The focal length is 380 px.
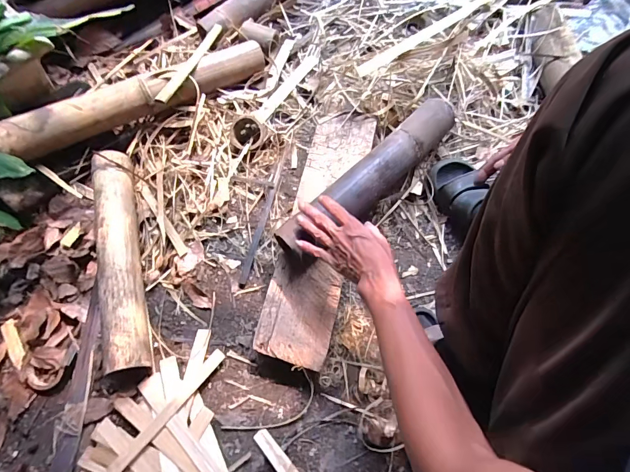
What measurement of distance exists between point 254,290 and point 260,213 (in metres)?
0.161

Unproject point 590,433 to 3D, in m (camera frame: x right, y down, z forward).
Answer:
(0.198, 0.141, 0.270)

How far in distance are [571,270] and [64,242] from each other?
83.3 centimetres

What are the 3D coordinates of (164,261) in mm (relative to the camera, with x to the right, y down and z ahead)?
(-288, 49, 723)

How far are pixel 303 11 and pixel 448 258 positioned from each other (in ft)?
2.409

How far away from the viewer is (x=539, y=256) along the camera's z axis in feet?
0.868

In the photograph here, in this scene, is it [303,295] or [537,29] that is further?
[537,29]

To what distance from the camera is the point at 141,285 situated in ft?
2.214

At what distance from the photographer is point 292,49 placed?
91.4 centimetres

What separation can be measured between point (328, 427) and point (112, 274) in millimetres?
445

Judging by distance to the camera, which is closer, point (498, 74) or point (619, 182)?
point (619, 182)

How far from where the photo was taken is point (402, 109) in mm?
781

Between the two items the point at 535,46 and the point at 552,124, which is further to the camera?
the point at 535,46

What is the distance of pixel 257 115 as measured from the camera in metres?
0.840

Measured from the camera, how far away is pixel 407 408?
353 millimetres

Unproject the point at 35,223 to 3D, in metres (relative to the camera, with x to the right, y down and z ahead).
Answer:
(-0.557, -0.025, 0.750)

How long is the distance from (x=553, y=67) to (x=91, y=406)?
1085 mm

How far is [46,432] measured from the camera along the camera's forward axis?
642 mm

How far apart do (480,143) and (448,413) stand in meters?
0.605

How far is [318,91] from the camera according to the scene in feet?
2.796

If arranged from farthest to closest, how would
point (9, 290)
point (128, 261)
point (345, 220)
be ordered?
point (9, 290)
point (128, 261)
point (345, 220)

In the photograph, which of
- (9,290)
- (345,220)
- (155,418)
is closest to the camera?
(345,220)

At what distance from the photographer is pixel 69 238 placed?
0.751m
